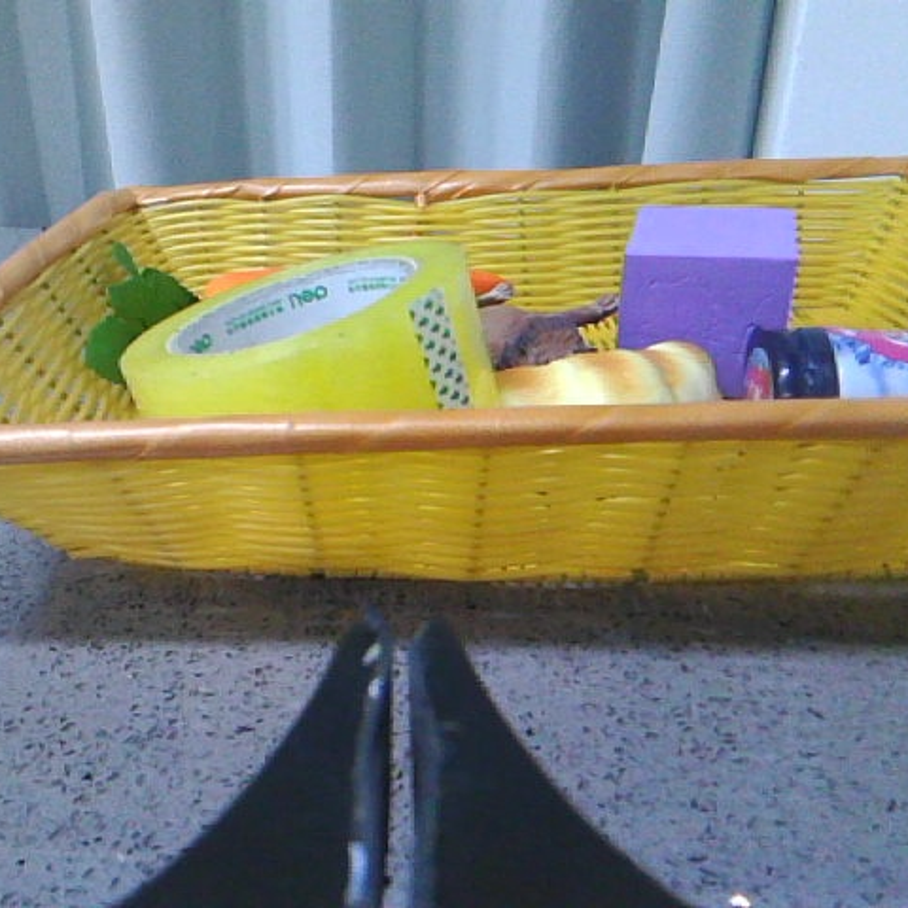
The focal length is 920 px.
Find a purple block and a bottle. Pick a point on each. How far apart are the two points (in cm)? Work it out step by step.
Purple block: pixel (706, 275), depth ≈ 35.0 cm
Bottle: pixel (876, 362), depth ≈ 28.1 cm
Difference across the image ≈ 4.7 cm
Depth difference = 35.0 - 28.1 = 6.9 cm
Total distance = sqrt(difference across the image^2 + depth difference^2) = sqrt(4.7^2 + 6.9^2) = 8.3 cm
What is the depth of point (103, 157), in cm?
67.5
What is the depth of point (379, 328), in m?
0.251
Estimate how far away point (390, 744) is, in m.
0.087
